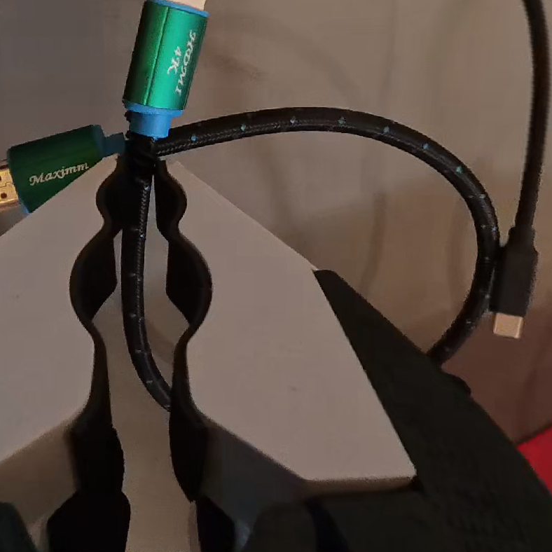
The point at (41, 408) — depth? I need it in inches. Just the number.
2.7
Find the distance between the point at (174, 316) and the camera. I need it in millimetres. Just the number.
224
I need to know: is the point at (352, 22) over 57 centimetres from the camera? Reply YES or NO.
NO
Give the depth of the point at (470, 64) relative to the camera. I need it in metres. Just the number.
0.271
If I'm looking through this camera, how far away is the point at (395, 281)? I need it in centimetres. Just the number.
27.1
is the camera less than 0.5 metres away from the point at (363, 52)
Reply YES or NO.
YES
